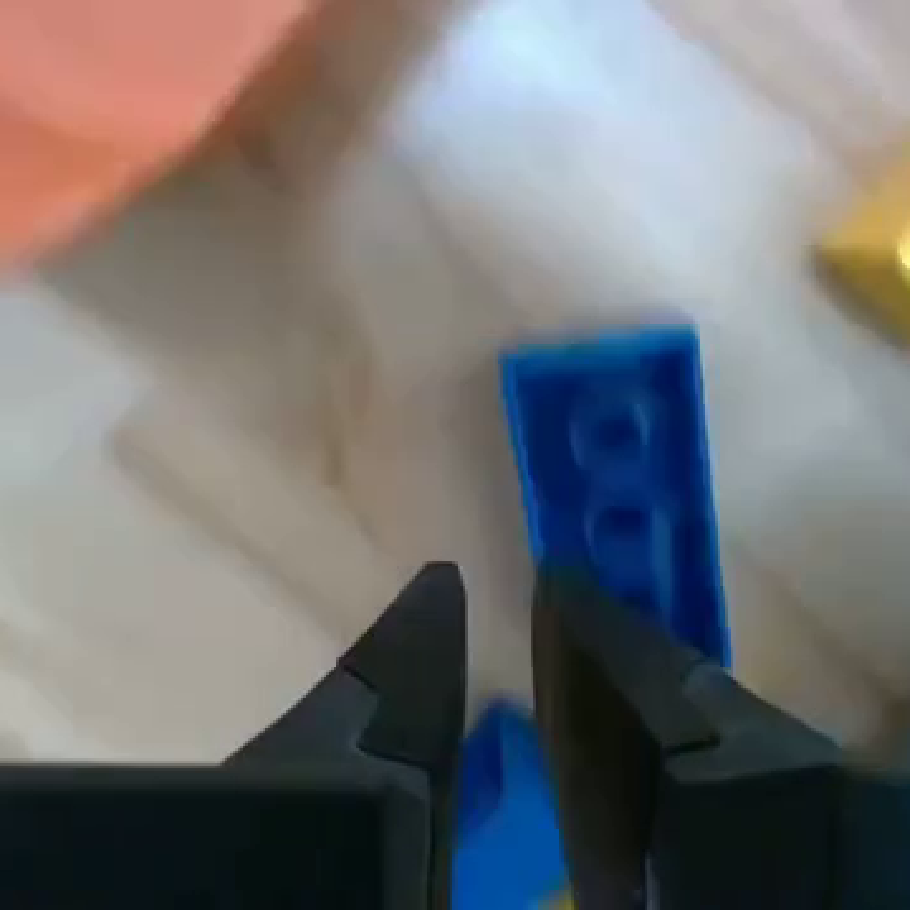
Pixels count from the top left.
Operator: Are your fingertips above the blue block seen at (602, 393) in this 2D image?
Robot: no
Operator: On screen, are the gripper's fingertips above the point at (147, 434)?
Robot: no
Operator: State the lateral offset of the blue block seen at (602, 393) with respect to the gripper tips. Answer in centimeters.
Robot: 2.2 cm right
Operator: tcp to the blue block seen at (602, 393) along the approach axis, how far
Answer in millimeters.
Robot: approx. 36 mm
